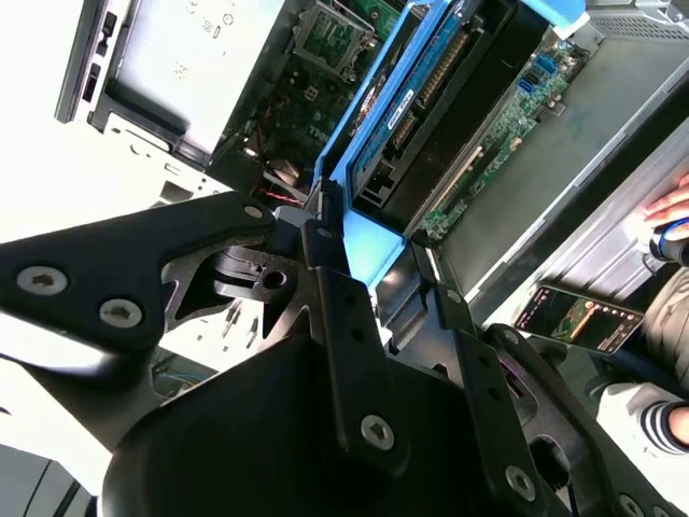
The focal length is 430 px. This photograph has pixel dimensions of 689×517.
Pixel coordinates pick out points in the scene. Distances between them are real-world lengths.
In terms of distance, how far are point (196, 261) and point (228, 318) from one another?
0.50 metres

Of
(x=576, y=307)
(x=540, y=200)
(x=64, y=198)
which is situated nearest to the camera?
(x=540, y=200)

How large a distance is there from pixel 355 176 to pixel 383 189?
0.01 m

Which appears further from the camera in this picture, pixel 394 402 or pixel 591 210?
pixel 591 210

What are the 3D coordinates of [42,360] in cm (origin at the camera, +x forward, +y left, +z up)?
(6.2, 4.4, -1.5)

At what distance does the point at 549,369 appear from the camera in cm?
11.3

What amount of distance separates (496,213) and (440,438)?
0.37 metres

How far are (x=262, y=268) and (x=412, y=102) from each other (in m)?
0.07

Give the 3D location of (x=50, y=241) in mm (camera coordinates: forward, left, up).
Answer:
(71, 49, 2)

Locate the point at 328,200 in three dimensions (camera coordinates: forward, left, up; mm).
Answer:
(140, 5, 18)

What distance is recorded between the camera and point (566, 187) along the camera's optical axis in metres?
0.31

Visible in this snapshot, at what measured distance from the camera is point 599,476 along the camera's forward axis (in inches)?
3.36

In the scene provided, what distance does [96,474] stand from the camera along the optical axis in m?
0.06

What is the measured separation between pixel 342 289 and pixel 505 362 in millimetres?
54

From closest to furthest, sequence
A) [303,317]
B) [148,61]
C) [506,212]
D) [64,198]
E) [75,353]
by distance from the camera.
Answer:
[75,353], [303,317], [148,61], [506,212], [64,198]

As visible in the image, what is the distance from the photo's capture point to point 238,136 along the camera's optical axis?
0.41m

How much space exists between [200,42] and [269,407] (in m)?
0.28

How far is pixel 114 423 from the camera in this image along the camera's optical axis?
0.06 m

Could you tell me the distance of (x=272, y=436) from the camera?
6.4 cm

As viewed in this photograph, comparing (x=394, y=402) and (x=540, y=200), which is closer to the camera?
(x=394, y=402)

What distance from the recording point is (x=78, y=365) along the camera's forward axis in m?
0.06

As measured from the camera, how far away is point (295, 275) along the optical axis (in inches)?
4.32

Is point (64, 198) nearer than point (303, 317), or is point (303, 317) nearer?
point (303, 317)
